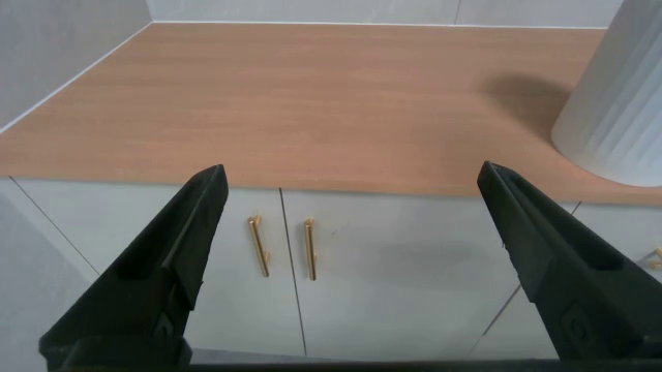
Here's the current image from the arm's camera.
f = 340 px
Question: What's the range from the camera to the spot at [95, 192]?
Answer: 50.5 centimeters.

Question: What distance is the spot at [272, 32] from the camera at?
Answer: 86.1 centimeters.

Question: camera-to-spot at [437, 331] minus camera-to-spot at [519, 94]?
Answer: 15.5 centimeters.

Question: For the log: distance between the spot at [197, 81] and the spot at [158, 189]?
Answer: 26.8 centimeters.

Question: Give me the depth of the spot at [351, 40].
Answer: 83.3 centimeters.

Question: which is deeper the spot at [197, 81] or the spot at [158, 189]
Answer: The spot at [197, 81].

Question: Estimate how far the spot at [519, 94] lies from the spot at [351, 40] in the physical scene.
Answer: 41.1 centimeters.

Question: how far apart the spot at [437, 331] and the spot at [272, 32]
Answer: 84.4 centimeters.

